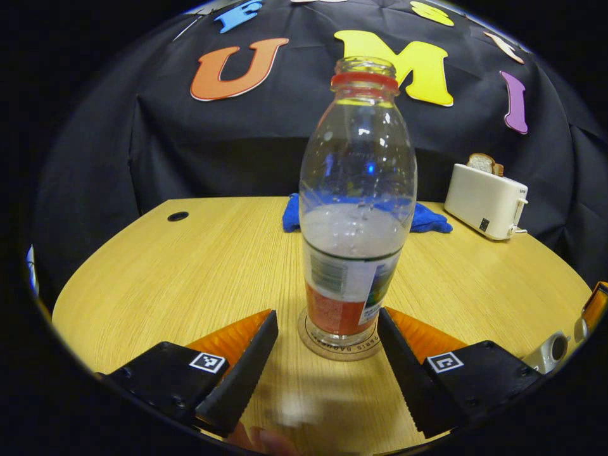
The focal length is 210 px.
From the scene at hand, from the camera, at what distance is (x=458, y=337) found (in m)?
0.126

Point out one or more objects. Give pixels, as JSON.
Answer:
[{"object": "water bottle", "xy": [358, 190]}]

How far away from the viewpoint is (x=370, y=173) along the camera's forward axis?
3.07 inches

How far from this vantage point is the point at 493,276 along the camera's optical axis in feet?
0.653

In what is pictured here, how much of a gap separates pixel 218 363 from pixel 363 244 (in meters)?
0.096

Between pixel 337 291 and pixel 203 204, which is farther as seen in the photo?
pixel 203 204

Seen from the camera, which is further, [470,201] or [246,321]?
[470,201]

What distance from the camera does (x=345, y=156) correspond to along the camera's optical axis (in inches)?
3.11

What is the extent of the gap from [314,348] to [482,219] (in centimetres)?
41.6

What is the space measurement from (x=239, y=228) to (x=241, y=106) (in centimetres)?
37.3

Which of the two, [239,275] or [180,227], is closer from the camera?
[239,275]

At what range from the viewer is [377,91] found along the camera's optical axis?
69mm

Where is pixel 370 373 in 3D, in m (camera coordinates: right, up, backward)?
(0.046, -0.129, -0.112)

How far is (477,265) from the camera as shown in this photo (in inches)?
9.04

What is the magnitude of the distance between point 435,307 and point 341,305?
0.140m

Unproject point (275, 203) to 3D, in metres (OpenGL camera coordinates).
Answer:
(-0.071, 0.067, -0.487)

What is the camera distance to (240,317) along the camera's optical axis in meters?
0.175

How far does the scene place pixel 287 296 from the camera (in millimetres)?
207
